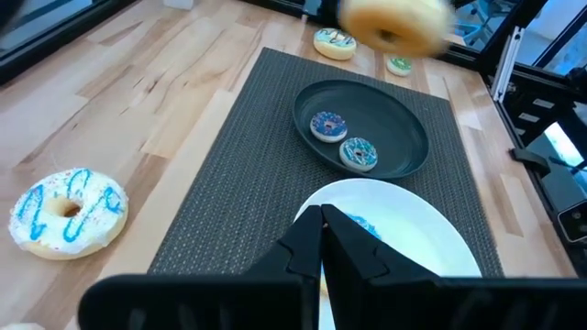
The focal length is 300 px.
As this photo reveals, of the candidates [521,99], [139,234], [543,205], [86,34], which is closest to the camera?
[139,234]

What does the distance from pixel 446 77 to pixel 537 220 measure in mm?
344

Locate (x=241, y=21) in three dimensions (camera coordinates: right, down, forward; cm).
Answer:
(-10.7, -29.2, 58.9)

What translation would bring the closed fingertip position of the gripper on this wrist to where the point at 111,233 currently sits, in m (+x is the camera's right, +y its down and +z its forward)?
(-0.166, 0.036, 0.140)

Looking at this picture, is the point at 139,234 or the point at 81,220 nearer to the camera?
the point at 81,220

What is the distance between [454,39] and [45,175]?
85.1 centimetres

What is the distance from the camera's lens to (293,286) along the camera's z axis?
3.5 cm

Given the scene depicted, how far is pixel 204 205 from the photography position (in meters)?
0.304

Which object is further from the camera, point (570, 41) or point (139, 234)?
point (570, 41)

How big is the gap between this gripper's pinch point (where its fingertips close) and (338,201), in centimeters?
22.4

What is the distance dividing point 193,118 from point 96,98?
0.122 metres

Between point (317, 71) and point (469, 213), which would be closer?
point (469, 213)

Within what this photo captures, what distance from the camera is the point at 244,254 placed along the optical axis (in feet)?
0.920

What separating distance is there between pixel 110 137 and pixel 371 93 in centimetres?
36.6

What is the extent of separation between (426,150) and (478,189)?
9.7 centimetres

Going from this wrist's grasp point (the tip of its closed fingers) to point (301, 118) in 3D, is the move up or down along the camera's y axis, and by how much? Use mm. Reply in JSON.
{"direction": "up", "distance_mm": 87}

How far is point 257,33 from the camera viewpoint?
56.8 cm

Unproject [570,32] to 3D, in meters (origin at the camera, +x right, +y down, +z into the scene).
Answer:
(2.363, -1.169, 2.538)

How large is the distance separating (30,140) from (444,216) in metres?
0.475

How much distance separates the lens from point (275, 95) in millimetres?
451

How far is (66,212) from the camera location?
0.846 ft

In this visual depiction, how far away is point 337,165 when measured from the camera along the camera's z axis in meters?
0.346

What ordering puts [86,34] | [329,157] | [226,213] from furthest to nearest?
[86,34] → [329,157] → [226,213]

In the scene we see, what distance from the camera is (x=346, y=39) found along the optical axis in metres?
0.569

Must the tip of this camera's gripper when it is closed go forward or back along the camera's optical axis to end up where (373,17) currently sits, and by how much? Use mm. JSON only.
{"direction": "forward", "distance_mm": 107}

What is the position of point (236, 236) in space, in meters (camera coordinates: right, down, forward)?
(-0.058, 0.066, 0.290)

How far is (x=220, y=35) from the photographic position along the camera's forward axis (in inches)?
21.11
